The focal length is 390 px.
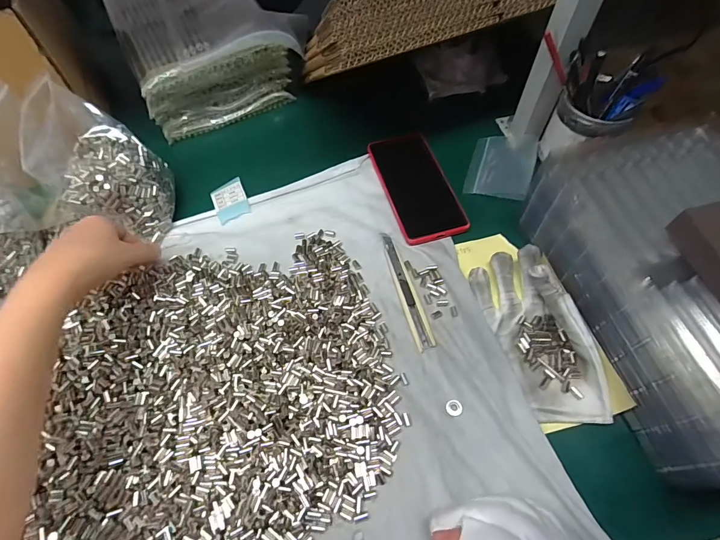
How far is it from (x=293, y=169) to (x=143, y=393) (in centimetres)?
34.4

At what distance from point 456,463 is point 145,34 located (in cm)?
60.3

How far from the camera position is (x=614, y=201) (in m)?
0.342

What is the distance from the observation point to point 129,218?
0.432m

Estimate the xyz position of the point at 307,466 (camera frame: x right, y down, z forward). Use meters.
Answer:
(-0.043, 0.161, 0.320)

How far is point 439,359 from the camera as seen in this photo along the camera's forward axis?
37.6cm

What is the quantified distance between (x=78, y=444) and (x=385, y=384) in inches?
10.46

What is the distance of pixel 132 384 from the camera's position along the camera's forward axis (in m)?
0.359

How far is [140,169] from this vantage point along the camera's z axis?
423 millimetres

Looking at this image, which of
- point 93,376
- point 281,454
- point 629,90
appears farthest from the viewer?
point 629,90

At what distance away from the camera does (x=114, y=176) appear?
41.0 cm

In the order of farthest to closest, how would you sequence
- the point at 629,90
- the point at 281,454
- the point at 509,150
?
the point at 509,150, the point at 629,90, the point at 281,454

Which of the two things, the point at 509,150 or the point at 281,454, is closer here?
the point at 281,454

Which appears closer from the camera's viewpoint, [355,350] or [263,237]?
[355,350]

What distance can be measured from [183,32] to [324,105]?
0.197 meters

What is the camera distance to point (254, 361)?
36.3 centimetres

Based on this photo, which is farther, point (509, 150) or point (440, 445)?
point (509, 150)

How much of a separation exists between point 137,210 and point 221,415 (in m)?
0.244

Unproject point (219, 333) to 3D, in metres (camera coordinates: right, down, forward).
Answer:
(-0.139, 0.063, 0.385)

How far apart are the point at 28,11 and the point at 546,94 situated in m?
0.539

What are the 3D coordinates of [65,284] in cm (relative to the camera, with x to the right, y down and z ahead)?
(-22.5, 1.1, 29.8)

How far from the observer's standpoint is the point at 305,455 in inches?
12.77

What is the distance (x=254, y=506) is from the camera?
1.007 ft
